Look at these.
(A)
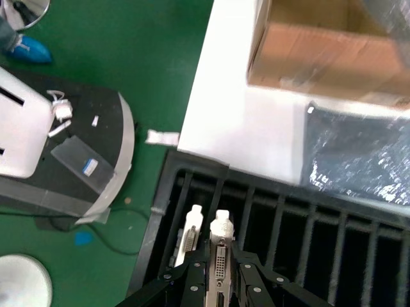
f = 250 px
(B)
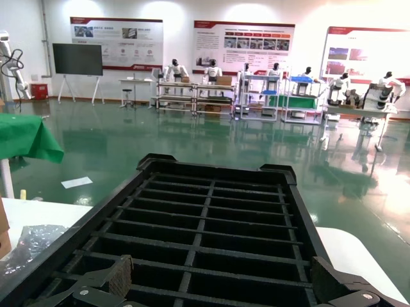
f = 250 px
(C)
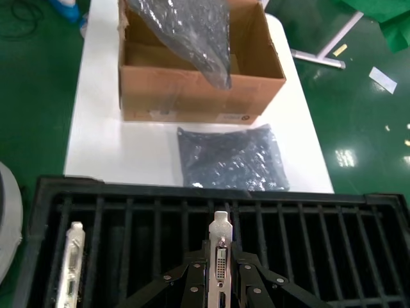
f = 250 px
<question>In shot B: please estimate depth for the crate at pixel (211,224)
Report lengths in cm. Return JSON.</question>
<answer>{"estimate_cm": 40.8}</answer>
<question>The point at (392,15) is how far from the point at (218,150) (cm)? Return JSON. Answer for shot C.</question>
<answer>{"estimate_cm": 170.3}</answer>
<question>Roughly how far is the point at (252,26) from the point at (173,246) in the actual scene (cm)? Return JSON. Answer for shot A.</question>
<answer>{"estimate_cm": 44.3}</answer>
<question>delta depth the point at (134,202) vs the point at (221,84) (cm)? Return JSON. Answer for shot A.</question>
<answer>{"estimate_cm": 63.8}</answer>
